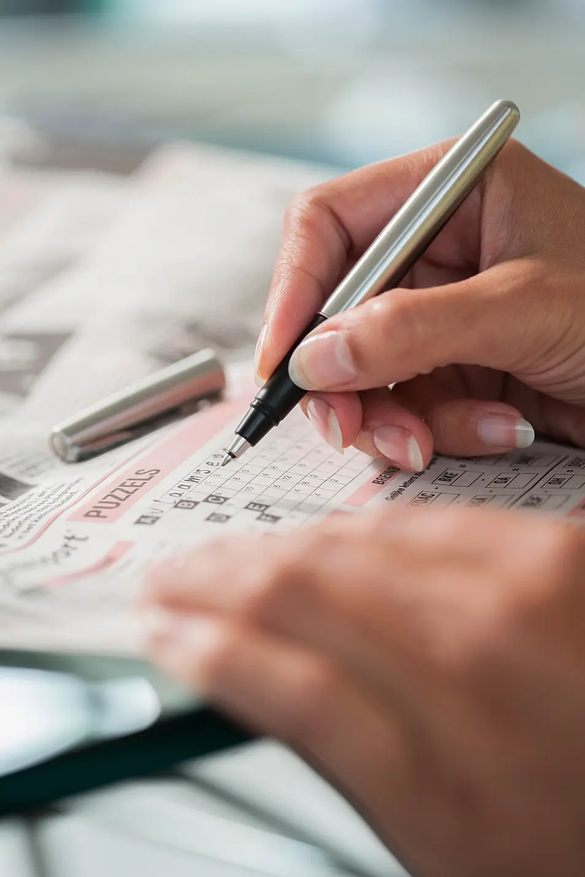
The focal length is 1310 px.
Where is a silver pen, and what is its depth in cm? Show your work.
Position in the image: (387, 255)
Endpoints: (224, 463), (511, 103)
Span in the image = √((511 − 224)² + (463 − 103)²) = 460 px
Physical span ≈ 11.8 cm
Depth = focal length × physical span / span in the image = 1310 × 11.8 / 460 = 33.6 cm
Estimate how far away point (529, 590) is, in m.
0.246
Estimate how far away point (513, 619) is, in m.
0.241
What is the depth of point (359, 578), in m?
0.252
